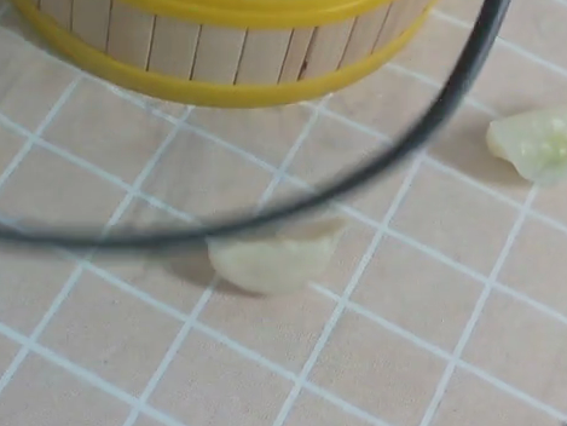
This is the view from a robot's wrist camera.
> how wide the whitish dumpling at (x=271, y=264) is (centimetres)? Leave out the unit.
2.5
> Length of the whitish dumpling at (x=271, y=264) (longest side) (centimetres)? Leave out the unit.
5.0
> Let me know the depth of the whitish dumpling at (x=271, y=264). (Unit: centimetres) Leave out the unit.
42.9
